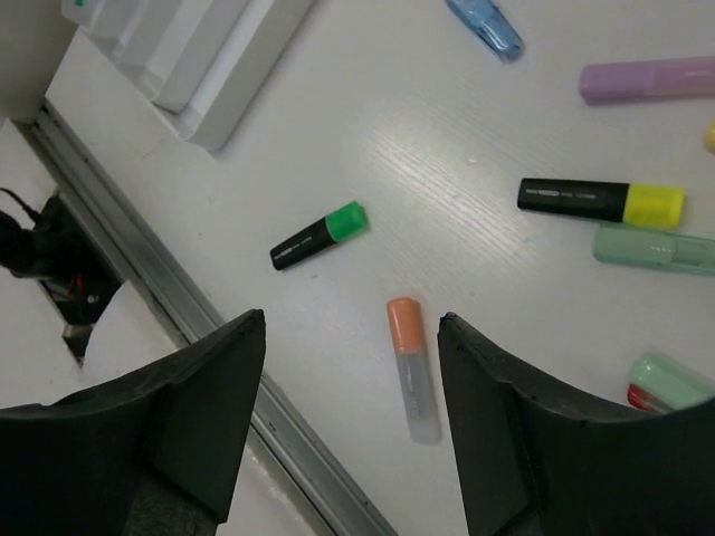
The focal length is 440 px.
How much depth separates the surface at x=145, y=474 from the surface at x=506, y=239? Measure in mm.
Something like 273mm.
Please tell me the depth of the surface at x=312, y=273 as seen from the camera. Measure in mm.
Depth: 422mm.
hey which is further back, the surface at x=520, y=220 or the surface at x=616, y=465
The surface at x=520, y=220 is deeper.
